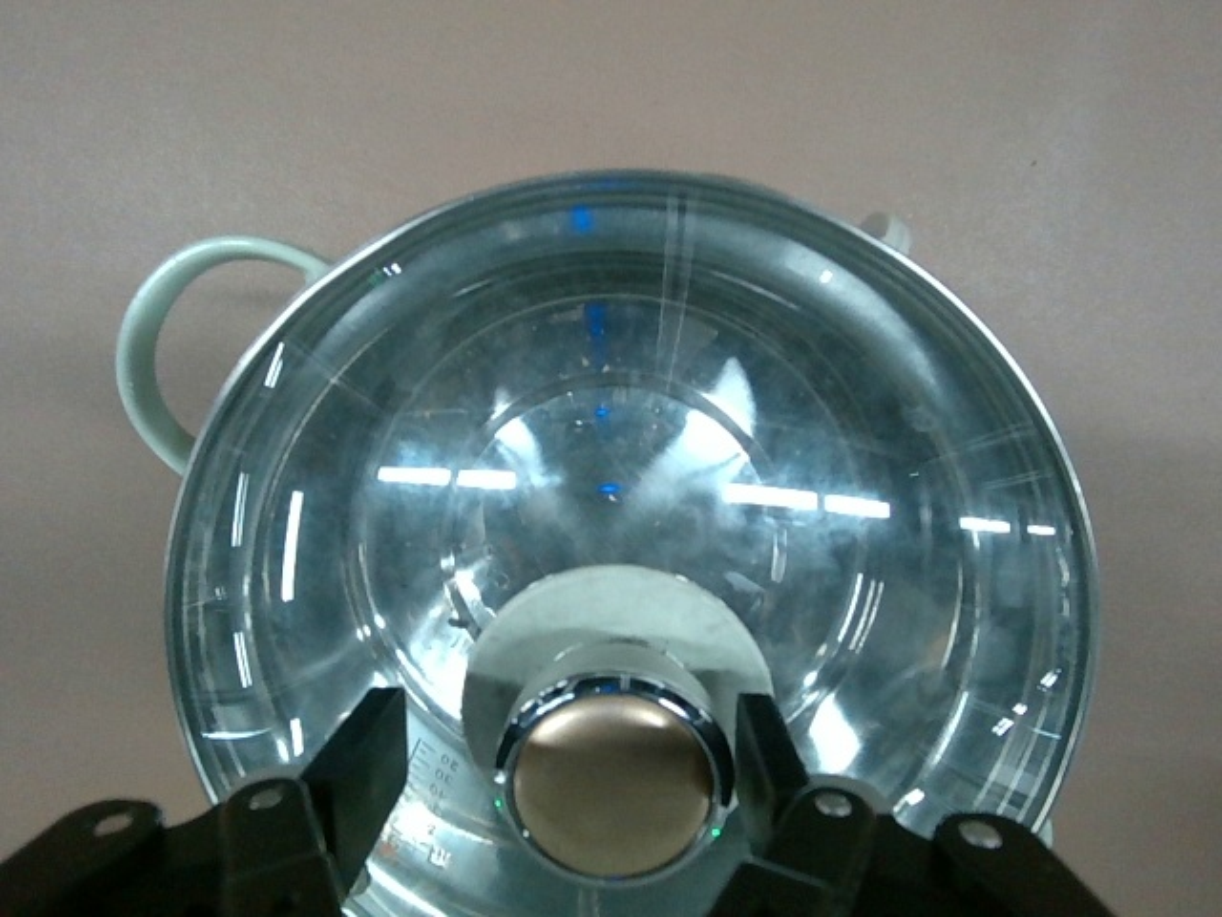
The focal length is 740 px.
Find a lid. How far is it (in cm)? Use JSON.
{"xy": [909, 482], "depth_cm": 21.6}
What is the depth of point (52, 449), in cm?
32.2
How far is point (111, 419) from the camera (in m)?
0.320
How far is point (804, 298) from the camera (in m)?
0.193
